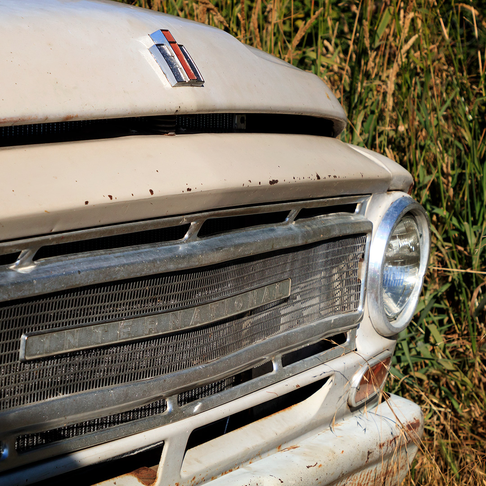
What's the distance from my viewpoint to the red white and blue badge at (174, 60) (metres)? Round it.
approximately 1.19 m
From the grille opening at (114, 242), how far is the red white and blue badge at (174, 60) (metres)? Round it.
approximately 0.26 m
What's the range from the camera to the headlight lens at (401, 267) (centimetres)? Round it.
approximately 152 cm
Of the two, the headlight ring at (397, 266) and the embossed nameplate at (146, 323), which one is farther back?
the headlight ring
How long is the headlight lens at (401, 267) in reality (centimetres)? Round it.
approximately 18 cm
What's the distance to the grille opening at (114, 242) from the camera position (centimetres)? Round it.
approximately 115 cm
